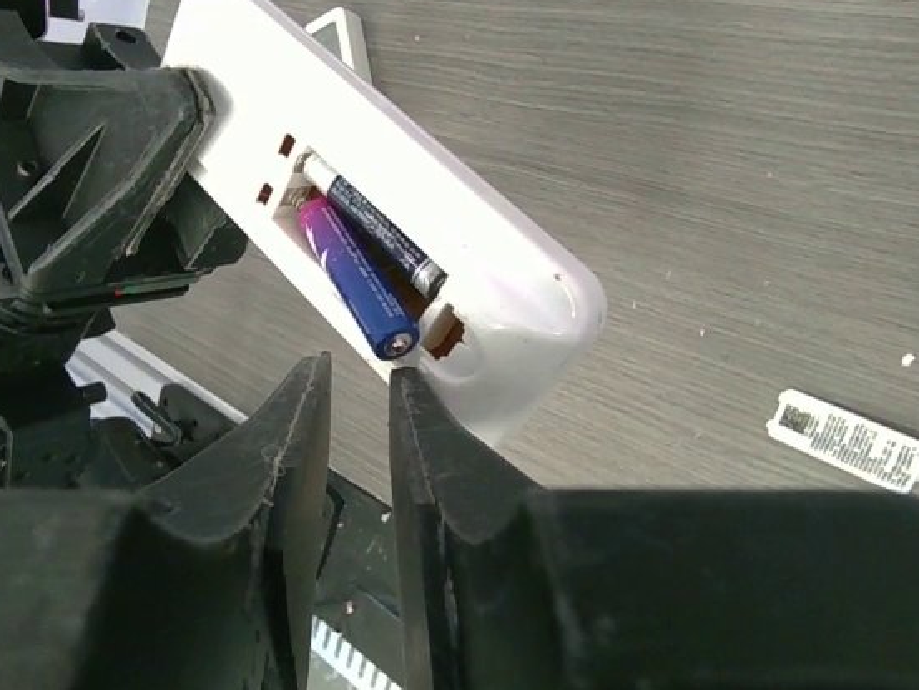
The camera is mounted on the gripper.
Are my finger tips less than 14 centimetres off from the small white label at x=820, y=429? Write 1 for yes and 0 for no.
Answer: 0
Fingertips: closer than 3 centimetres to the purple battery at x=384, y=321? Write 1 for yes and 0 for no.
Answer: 1
